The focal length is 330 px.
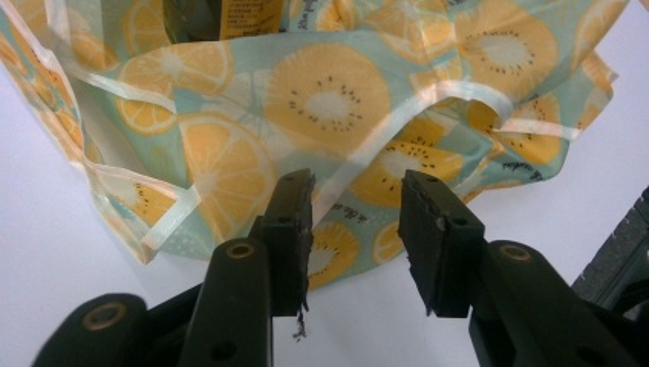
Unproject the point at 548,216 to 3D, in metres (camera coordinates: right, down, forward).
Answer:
(0.151, 0.022, 0.223)

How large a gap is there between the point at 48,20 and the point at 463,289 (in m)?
0.186

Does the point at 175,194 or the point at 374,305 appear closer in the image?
the point at 175,194

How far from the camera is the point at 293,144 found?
118mm

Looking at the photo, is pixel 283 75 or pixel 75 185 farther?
pixel 75 185

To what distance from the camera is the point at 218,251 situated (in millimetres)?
70

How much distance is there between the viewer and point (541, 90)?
14.3 centimetres

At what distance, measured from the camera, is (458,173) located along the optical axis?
13.3 centimetres

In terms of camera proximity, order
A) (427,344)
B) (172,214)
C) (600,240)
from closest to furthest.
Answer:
(172,214), (427,344), (600,240)

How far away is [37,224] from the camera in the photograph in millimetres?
154

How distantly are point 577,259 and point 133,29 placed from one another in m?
0.299

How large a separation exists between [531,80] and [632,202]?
188 millimetres

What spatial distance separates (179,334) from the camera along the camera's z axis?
0.209ft

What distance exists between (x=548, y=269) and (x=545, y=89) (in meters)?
0.112

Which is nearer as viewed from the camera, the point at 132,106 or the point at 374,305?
the point at 132,106

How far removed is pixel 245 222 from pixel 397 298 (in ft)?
0.344

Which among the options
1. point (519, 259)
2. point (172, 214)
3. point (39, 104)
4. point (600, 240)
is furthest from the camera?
point (600, 240)

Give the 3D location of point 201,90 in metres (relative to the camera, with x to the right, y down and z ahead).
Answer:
(-0.047, -0.035, 0.126)

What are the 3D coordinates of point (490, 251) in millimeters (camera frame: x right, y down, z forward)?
(35, 14, 70)

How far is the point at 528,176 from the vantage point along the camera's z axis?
15.8cm

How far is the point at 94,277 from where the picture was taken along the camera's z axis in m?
0.155

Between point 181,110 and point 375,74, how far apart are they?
0.238 ft

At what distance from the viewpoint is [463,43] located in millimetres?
136
